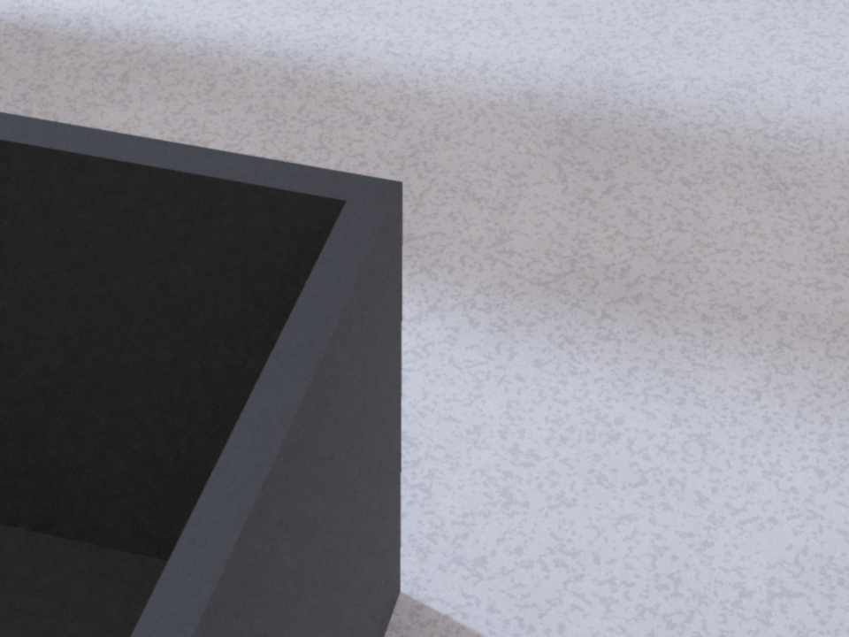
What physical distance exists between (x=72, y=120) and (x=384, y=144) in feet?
0.325

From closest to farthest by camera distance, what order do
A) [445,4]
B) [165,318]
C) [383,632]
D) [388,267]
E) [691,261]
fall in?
[388,267] → [165,318] → [383,632] → [691,261] → [445,4]

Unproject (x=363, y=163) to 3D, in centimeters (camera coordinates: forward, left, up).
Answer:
(53.7, 1.9, 4.7)

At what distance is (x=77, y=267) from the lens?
0.358 meters

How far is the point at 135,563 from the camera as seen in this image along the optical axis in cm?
41.3

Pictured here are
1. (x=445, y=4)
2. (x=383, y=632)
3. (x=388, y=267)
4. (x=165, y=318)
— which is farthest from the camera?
(x=445, y=4)

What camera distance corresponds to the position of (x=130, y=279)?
0.356 metres

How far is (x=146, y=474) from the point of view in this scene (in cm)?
39.5

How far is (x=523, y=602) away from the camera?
0.410 metres

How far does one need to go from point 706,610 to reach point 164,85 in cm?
26.1

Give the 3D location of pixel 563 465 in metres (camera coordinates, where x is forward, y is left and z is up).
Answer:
(0.443, -0.035, -0.037)

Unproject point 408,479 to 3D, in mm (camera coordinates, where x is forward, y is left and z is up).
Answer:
(439, 4, -40)

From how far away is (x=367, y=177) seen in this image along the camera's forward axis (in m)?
0.333

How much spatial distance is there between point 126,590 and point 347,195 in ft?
0.421

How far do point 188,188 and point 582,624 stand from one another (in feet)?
0.470

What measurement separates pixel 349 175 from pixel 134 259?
0.165 feet

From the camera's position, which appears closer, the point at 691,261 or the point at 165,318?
the point at 165,318

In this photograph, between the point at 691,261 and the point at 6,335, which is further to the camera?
the point at 691,261

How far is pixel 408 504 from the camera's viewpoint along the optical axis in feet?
1.419

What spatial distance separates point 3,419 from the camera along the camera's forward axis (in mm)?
396

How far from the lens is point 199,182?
0.335 meters

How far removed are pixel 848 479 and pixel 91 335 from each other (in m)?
0.194
